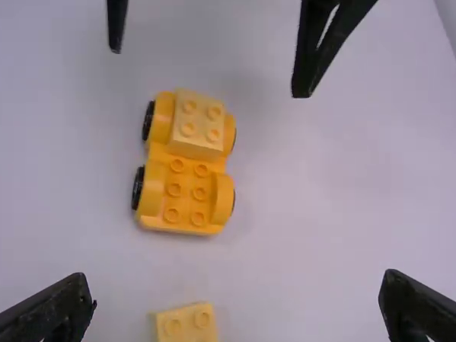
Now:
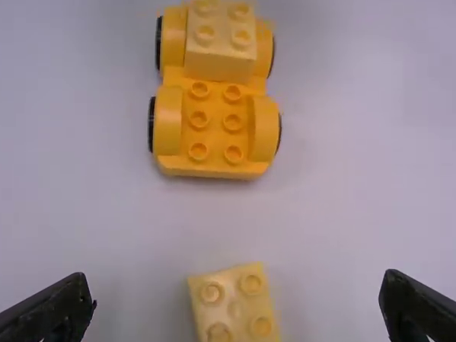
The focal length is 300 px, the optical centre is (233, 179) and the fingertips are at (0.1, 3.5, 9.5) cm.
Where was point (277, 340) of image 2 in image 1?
out of view
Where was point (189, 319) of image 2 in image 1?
out of view
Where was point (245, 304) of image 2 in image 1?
[197, 334]
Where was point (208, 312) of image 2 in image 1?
[169, 339]
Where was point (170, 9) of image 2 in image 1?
[161, 98]
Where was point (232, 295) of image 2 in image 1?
[188, 327]
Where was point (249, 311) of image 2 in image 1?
[199, 340]
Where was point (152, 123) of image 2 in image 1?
[140, 189]
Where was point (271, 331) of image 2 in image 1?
out of view
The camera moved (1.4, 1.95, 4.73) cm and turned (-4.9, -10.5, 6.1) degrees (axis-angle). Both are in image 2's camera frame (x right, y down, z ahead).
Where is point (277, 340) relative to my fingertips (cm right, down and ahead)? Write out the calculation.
Same point in image 1: out of view, so can't triangulate
Depth ~ 11.8 cm
Right of the camera = (x - centre x) * depth / focal length = (277 - 233) * 11.8 / 300 = 1.7 cm
Down from the camera = (y - centre y) * depth / focal length = (340 - 179) * 11.8 / 300 = 6.3 cm
From the fingertips = (right, down, depth) - fingertips = (1.7, 6.3, 11.8) - (0.1, 3.5, 9.5) = (1.6, 2.8, 2.3) cm
Would closing now pinch that exact spot? no
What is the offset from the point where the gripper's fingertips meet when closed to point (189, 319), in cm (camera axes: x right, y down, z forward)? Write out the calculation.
Same point in image 1: out of view, so can't triangulate
Depth ~ 13.1 cm
Right of the camera = (x - centre x) * depth / focal length = (189 - 233) * 13.1 / 300 = -1.9 cm
Down from the camera = (y - centre y) * depth / focal length = (319 - 179) * 13.1 / 300 = 6.1 cm
From the fingertips = (right, down, depth) - fingertips = (-1.9, 6.1, 13.1) - (0.1, 3.5, 9.5) = (-2.0, 2.6, 3.6) cm
Would closing now pinch that exact spot? no
